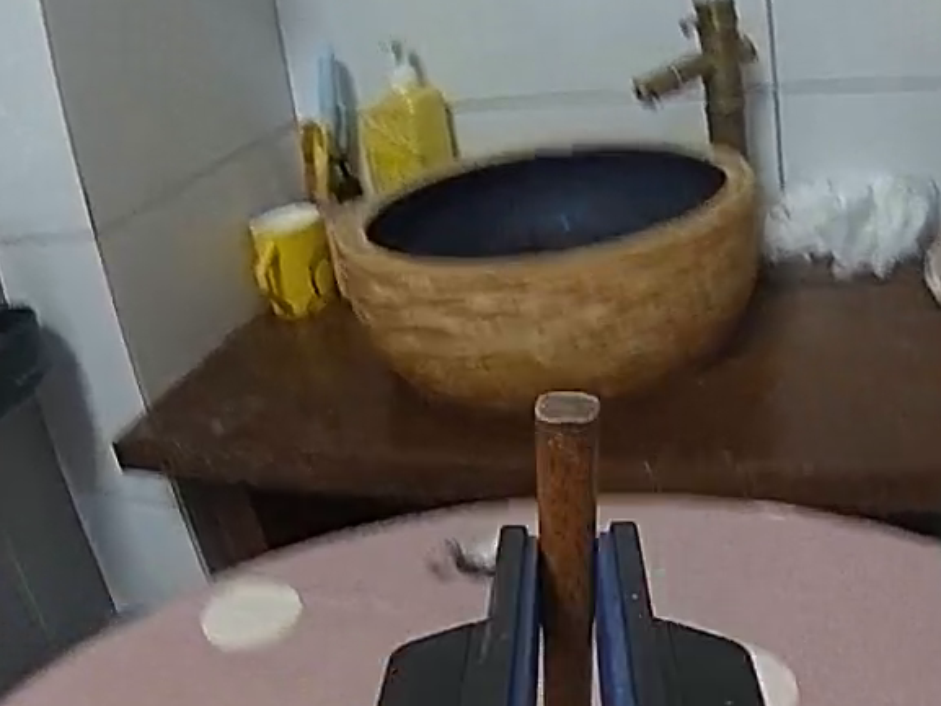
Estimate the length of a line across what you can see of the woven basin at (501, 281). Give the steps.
Real span ≈ 34.4 cm
Opposite edges: (355, 309), (757, 241)
Apparent span = sqrt((757 - 355)^2 + (309 - 241)^2) = 408 px
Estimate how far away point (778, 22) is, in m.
1.043
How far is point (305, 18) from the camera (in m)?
1.177
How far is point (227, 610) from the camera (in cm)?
64.0
